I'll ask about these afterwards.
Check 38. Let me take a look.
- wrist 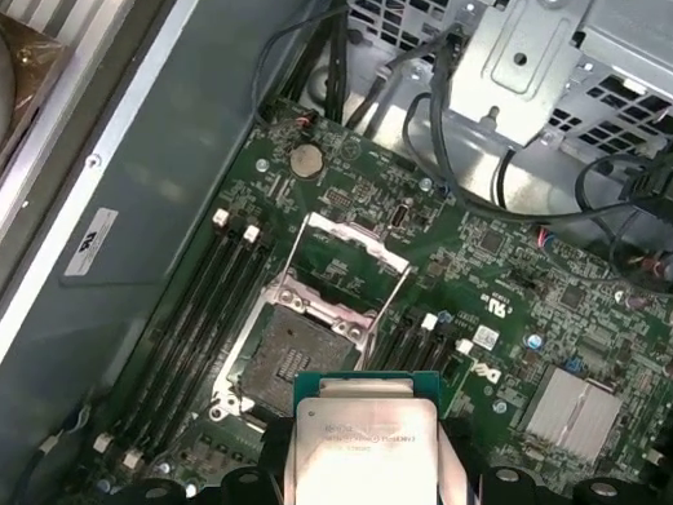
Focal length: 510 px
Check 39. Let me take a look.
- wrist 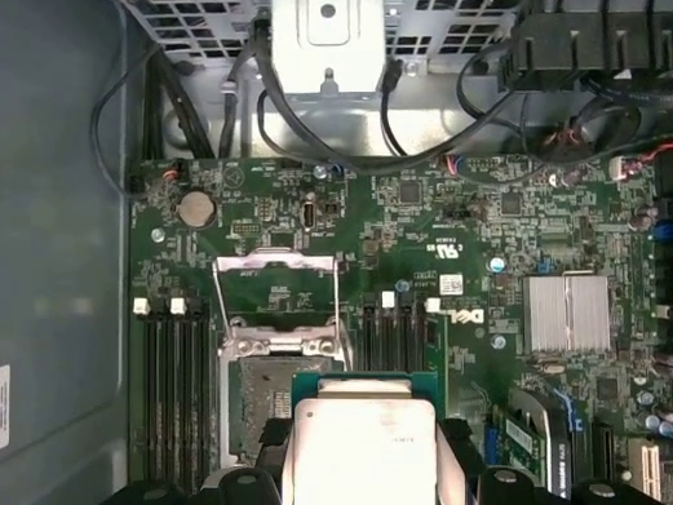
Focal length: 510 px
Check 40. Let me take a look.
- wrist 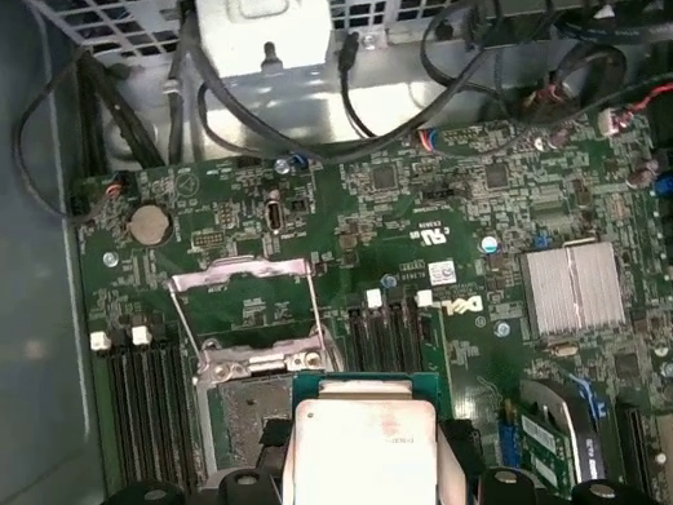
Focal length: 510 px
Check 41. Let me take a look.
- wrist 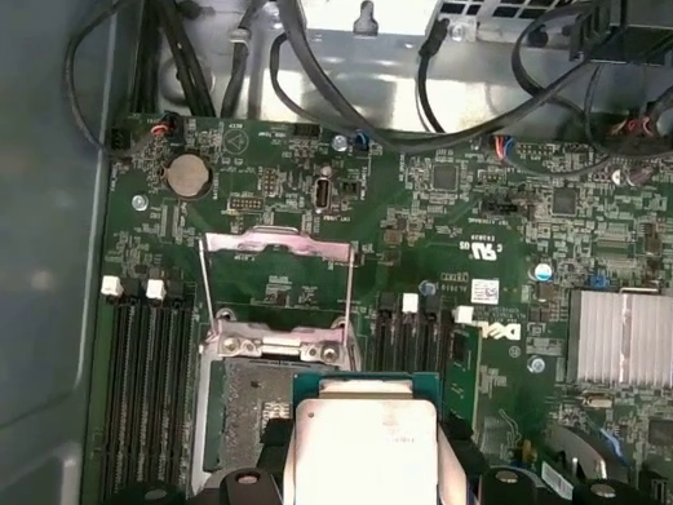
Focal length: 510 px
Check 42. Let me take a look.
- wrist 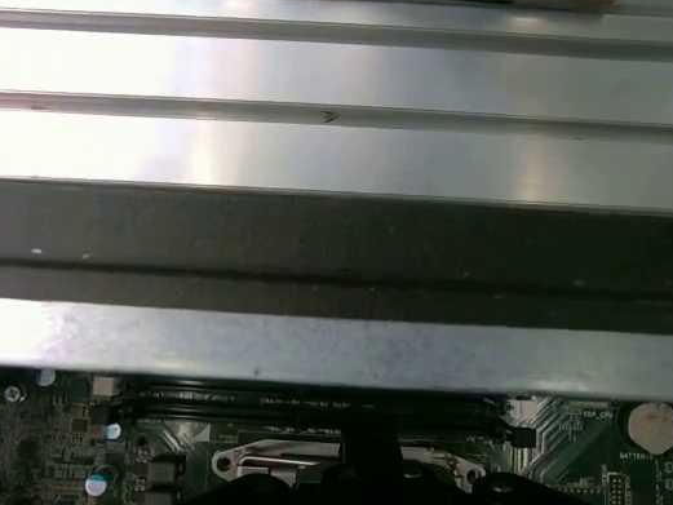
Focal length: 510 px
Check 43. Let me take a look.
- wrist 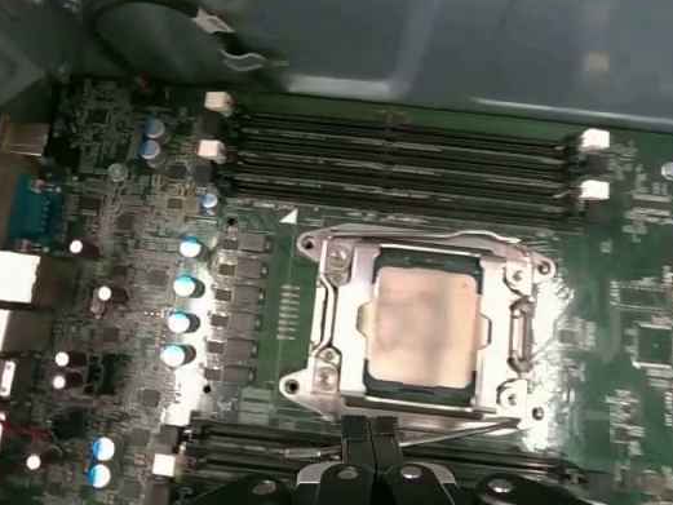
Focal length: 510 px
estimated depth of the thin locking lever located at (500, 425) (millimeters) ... 192
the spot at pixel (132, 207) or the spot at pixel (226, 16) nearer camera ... spot at pixel (226, 16)
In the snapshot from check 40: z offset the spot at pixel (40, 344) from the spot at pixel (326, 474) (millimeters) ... 74
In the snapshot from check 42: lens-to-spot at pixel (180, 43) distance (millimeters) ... 236
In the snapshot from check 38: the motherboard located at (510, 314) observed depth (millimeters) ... 309
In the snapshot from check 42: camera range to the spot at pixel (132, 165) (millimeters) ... 233
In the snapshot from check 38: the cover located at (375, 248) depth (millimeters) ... 312
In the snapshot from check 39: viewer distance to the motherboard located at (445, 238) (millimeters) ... 294
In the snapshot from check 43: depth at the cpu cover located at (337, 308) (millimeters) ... 196
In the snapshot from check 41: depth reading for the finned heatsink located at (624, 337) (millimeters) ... 231
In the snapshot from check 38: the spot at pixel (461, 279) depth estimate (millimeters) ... 310
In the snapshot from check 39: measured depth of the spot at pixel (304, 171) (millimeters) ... 297
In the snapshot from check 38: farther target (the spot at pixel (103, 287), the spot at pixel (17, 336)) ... spot at pixel (103, 287)
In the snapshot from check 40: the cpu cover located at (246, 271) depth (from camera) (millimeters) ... 264
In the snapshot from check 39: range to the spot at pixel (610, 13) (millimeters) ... 222
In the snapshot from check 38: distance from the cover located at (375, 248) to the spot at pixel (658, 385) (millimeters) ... 188
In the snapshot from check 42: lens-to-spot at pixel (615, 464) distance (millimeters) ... 195
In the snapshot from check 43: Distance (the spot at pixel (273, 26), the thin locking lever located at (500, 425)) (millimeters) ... 167
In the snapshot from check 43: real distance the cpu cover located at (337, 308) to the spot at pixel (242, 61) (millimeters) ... 102
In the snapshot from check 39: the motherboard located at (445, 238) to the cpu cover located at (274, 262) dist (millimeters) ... 99
